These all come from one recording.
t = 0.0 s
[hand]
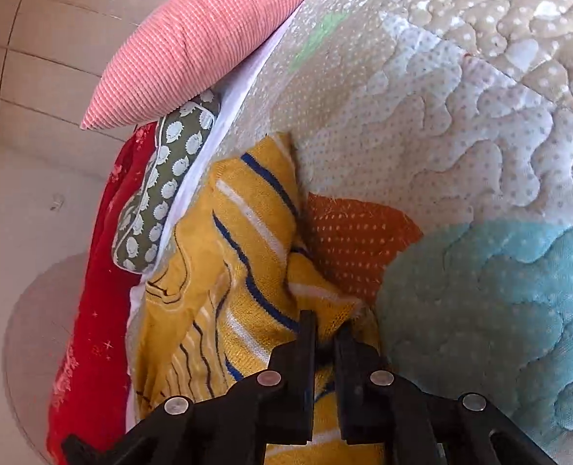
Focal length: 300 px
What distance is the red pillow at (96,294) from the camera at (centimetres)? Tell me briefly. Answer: About 70.4 centimeters from the camera.
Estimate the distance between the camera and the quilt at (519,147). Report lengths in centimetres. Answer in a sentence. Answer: I'd estimate 7.2 centimeters.
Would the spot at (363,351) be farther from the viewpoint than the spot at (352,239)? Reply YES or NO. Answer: NO
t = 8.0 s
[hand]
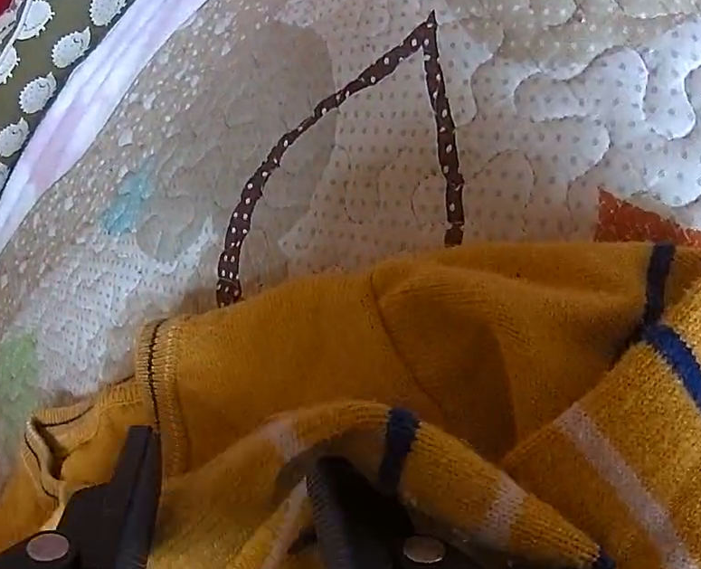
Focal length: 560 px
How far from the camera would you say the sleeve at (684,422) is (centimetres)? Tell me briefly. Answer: Around 7.9 centimeters.
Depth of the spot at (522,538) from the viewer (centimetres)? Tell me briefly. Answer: Roughly 7.9 centimeters from the viewpoint.
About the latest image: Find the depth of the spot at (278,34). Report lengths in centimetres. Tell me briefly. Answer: Looks like 22.6 centimeters.
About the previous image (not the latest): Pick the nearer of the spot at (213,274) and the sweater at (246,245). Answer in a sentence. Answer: Pretty sure it's the sweater at (246,245).
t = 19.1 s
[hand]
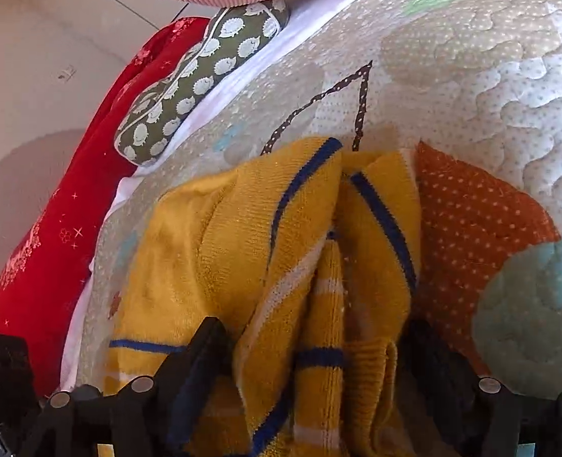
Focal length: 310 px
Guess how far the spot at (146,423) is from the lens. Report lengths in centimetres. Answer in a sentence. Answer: Its depth is about 5.8 centimeters.
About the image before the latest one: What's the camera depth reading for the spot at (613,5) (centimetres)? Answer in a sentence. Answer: Its depth is about 12.9 centimeters.
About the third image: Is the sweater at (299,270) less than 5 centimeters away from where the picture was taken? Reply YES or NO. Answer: NO
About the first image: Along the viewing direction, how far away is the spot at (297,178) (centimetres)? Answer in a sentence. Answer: Its depth is about 18.6 centimeters.
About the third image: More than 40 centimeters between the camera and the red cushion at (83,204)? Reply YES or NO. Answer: YES
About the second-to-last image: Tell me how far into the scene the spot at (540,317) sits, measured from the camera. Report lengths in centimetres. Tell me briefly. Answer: Estimated at 10.6 centimeters.
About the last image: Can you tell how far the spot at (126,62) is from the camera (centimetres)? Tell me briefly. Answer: Approximately 195.8 centimeters.
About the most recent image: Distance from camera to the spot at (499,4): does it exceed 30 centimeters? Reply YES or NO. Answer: NO
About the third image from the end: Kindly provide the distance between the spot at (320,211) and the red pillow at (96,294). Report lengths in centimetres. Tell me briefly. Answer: About 79.9 centimeters, straight-line.
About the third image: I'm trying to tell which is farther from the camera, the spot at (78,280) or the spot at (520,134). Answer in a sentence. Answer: The spot at (78,280) is further away.
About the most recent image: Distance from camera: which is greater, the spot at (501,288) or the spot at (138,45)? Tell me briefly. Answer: Farther: the spot at (138,45)
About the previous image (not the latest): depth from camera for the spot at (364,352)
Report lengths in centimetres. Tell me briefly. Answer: 13.5 centimeters or so.
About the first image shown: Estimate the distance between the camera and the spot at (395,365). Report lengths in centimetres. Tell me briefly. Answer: 9.6 centimeters.
